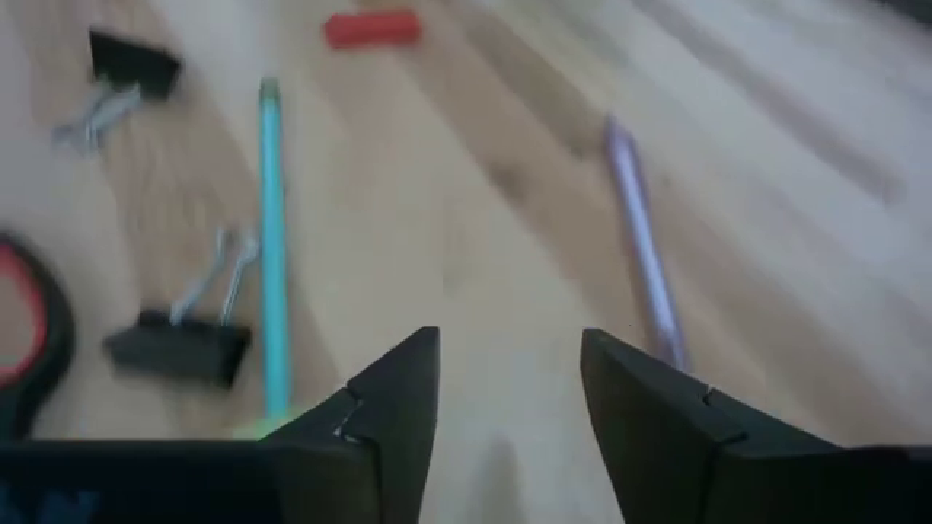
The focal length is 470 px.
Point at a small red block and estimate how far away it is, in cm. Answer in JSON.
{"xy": [364, 28], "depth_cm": 24.3}
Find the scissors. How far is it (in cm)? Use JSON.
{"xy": [31, 373], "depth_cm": 12.7}
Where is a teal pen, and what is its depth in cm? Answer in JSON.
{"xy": [270, 99], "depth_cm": 20.7}
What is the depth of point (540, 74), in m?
0.252
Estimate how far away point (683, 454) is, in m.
0.065
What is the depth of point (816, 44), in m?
0.319
